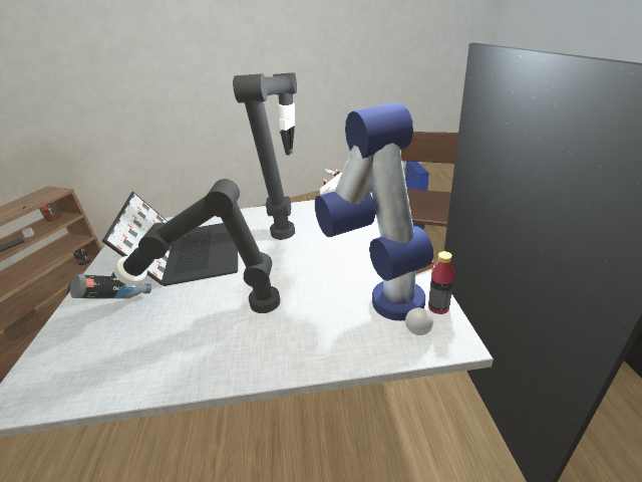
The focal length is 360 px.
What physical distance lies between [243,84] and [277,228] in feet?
1.719

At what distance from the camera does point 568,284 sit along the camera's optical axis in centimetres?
98.7

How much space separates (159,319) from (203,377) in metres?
0.271

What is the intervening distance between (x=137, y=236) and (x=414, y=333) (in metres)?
0.917

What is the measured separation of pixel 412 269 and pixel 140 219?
946 mm

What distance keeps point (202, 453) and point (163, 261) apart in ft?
2.868

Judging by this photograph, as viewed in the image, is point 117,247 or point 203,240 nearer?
point 117,247

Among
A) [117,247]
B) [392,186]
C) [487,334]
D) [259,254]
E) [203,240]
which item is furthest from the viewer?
[487,334]

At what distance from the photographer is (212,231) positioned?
4.622 ft

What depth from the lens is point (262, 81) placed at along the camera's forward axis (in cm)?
98.1

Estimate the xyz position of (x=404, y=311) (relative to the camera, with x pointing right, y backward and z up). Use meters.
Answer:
(0.215, -0.923, -0.181)

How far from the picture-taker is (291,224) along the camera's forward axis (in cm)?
135.8

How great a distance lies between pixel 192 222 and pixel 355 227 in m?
0.399

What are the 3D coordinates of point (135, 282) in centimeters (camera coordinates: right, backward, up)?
(-50.3, -97.8, -11.3)

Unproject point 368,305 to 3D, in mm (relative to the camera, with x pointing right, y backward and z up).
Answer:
(133, -1001, -180)

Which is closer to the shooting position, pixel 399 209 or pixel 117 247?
pixel 399 209

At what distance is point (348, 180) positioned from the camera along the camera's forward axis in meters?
0.854

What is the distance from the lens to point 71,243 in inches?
84.48

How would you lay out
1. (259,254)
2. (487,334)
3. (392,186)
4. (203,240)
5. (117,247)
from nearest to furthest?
(392,186)
(259,254)
(117,247)
(203,240)
(487,334)

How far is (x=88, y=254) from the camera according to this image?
2319 millimetres

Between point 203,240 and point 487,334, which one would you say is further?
point 487,334

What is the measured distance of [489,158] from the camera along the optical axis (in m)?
1.307

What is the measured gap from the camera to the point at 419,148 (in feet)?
7.465
